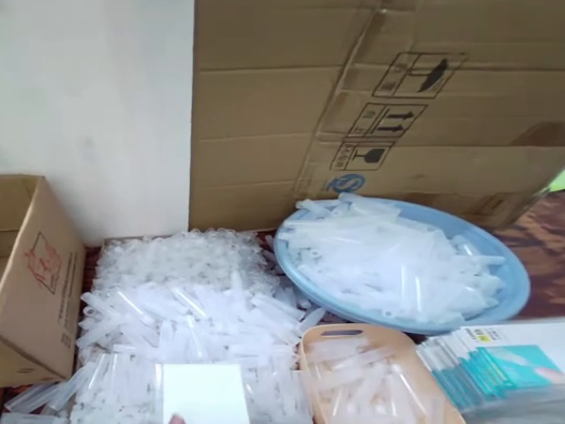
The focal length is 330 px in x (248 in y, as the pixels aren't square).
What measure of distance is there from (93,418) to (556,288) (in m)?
0.806

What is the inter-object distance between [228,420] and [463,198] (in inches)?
25.62

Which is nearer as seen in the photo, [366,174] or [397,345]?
[397,345]

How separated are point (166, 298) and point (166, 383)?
6.66 inches

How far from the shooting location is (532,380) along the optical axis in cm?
38.4

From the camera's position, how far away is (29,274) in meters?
0.289

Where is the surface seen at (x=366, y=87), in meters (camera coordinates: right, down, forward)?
(0.093, -0.198, 0.517)

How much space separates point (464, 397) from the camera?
379 mm

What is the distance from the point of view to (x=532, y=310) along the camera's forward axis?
25.69 inches

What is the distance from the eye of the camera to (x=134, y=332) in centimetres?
38.6

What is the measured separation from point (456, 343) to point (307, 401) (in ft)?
0.623

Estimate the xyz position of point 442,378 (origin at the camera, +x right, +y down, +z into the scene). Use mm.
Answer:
(182, 253, 404)

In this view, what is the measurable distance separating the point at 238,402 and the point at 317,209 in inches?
16.33

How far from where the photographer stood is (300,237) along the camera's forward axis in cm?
54.5

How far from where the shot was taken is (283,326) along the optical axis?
0.440m

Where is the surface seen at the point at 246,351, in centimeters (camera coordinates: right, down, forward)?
(-4.0, 23.3, 39.4)

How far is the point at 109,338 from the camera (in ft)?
1.274

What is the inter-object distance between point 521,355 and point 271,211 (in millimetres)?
429

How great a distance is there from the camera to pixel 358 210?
0.624 meters
